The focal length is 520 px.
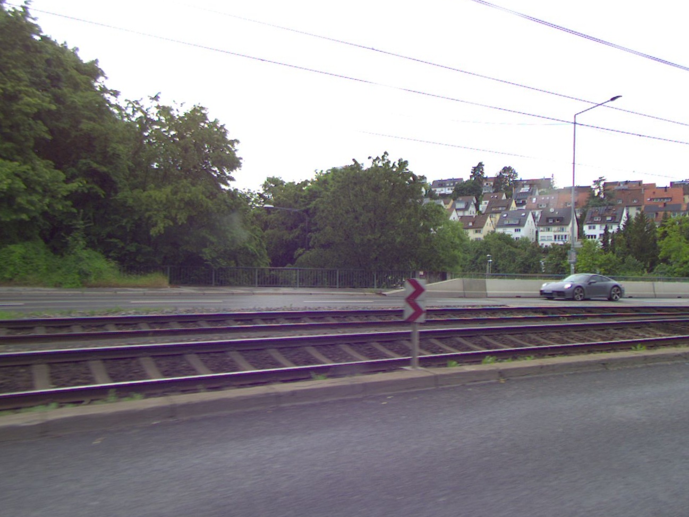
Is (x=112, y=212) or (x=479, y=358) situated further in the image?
(x=112, y=212)

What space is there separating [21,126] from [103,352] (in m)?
18.7

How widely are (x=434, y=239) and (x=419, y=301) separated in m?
24.7

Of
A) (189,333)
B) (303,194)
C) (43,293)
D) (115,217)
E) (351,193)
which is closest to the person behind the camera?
(189,333)

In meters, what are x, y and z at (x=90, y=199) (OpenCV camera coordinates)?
(-12.50, -2.80, 25.00)

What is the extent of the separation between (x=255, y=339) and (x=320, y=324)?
2342 millimetres

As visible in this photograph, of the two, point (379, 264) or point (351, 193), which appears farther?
point (351, 193)

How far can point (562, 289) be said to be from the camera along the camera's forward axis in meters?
26.3

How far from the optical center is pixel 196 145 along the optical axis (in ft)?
91.5

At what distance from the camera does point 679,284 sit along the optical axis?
110 ft

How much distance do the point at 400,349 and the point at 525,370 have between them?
2470mm

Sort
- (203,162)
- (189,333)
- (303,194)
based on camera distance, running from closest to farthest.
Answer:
(189,333) → (203,162) → (303,194)

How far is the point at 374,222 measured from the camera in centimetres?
3207

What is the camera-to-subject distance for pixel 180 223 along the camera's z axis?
84.5 feet

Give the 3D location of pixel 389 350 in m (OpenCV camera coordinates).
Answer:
(0.73, 1.47, 8.70)

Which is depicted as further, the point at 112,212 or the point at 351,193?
the point at 351,193

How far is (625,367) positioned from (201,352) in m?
6.01

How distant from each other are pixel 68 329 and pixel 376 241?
2231cm

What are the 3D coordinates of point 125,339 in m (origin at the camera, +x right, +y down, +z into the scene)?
(-3.30, 1.17, 7.67)

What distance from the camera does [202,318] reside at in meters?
11.5

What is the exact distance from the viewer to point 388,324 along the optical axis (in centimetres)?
1044

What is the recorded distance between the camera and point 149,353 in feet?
23.5

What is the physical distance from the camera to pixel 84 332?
8989 millimetres
